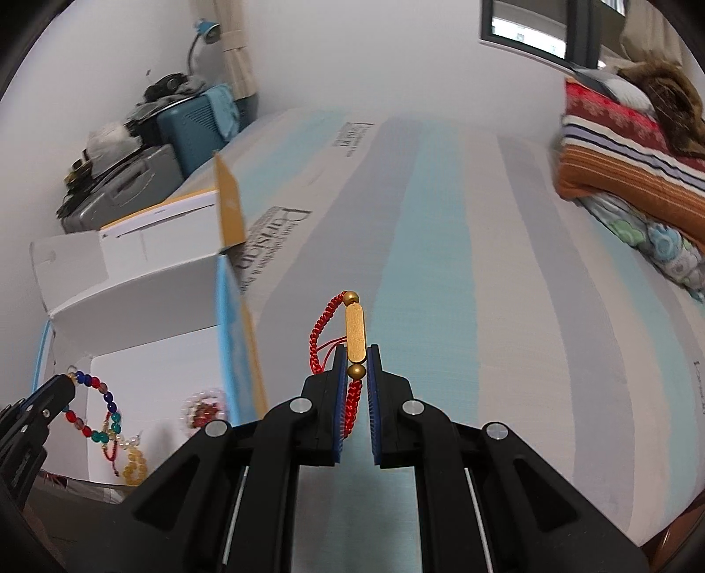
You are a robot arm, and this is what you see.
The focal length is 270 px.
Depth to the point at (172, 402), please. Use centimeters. The point at (172, 402) sits about 26.3 cm away.
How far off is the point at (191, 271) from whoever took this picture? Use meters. I'd say 0.270 m.
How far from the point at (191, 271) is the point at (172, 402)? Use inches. The distance is about 6.7 in.
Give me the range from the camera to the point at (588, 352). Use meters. Roughly 0.302 m from the viewpoint.
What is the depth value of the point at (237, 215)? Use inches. Looks like 16.0 in.
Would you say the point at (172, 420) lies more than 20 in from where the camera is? no
